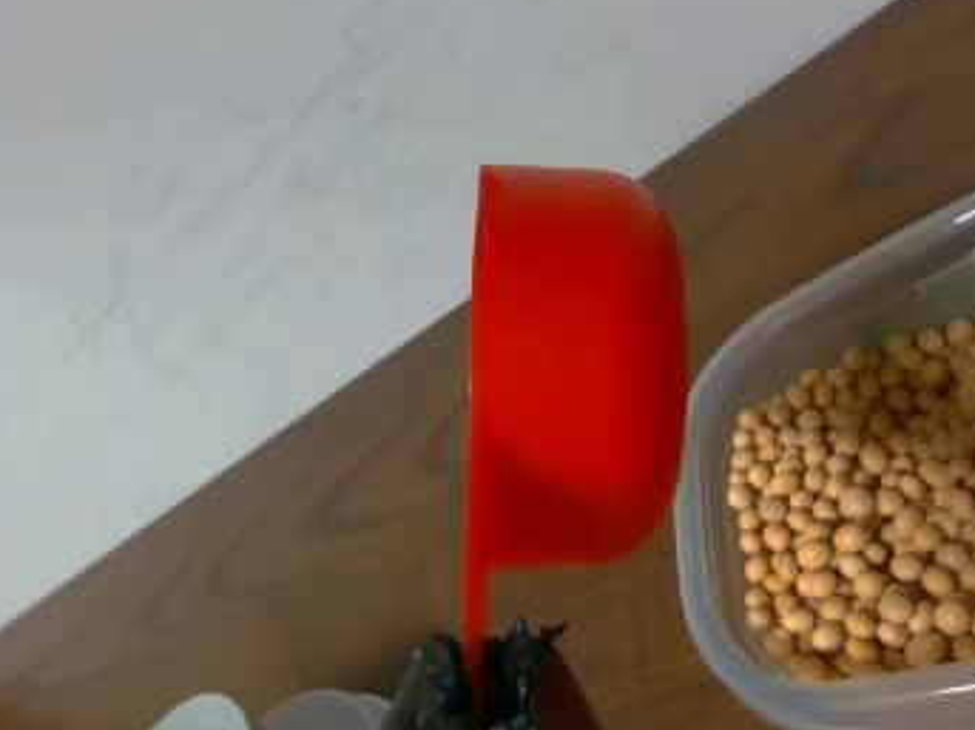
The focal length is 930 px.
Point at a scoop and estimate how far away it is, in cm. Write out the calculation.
Pixel: (575, 427)
Edge pixels: (470, 413), (683, 419)
Span in the image = sqrt((683 - 470)^2 + (419 - 413)^2) = 213 px
Actual span: about 2.3 cm
Distance from the camera = focal length * actual span / span in the image = 930 * 2.3 / 213 = 10.0 cm
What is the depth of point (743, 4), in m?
0.404
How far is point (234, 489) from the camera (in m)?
0.653
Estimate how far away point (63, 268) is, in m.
0.546
